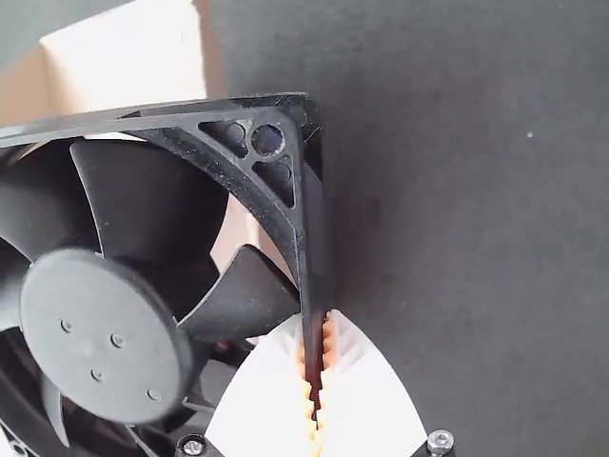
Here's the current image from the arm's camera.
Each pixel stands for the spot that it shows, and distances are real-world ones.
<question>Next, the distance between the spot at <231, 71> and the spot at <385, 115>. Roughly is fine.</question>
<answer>Estimated: 140 millimeters.</answer>
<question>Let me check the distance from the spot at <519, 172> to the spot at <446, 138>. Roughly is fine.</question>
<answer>Roughly 59 millimeters in a straight line.</answer>
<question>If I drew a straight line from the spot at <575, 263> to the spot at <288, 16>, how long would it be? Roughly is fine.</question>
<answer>Around 296 millimeters.</answer>
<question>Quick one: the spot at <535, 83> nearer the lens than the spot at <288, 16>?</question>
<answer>yep</answer>
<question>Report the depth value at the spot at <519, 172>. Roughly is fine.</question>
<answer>Looks like 343 millimeters.</answer>
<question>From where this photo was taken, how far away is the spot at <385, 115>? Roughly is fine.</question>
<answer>It's about 376 millimeters away.</answer>
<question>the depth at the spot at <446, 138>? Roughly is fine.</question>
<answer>361 millimeters, roughly.</answer>
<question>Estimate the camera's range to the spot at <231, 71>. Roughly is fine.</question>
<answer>421 millimeters.</answer>
